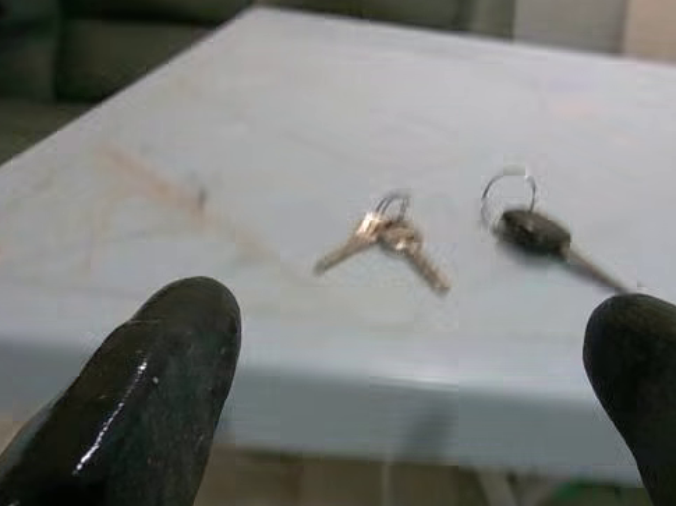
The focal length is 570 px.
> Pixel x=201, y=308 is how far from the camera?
9.0 centimeters
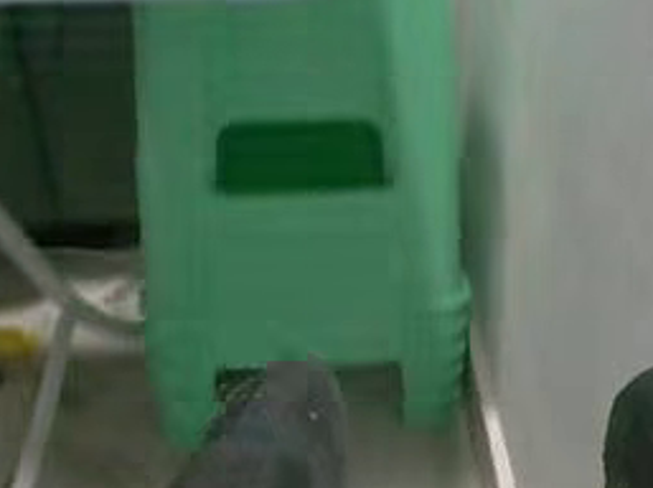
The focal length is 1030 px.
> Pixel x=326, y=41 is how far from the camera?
88.6 centimeters
